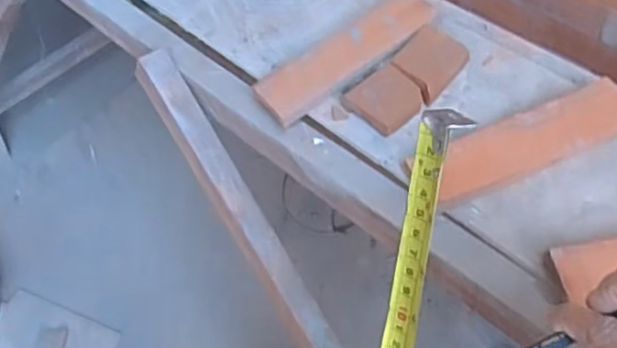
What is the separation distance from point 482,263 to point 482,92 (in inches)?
7.51

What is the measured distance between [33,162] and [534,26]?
5.179ft

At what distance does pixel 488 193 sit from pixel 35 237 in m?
1.657

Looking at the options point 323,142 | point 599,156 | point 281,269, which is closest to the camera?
point 599,156

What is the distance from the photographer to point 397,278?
0.982 feet

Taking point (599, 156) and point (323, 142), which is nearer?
point (599, 156)

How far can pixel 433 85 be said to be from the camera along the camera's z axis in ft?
2.135

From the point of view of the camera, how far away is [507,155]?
0.573 m

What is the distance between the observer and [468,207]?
56.9cm

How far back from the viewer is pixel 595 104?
59.2 centimetres

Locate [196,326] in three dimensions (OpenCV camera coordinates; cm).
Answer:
(-27.6, 37.7, 159.0)

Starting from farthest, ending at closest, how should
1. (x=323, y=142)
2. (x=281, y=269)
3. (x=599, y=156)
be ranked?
(x=281, y=269), (x=323, y=142), (x=599, y=156)

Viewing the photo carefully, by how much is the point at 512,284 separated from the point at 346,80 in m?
0.267

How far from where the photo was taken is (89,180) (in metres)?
1.989

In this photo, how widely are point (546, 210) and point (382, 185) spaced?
0.500 ft

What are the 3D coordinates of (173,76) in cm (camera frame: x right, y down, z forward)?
(-15.8, -11.6, 74.5)

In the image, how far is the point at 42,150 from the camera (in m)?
1.999

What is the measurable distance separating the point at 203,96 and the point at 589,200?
435 mm

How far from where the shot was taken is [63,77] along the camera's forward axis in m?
2.030

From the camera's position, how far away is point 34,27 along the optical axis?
1875 mm

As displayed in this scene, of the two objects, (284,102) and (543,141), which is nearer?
(543,141)

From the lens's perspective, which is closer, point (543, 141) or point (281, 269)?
point (543, 141)

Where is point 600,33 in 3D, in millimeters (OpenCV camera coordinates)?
(438, -211, 910)
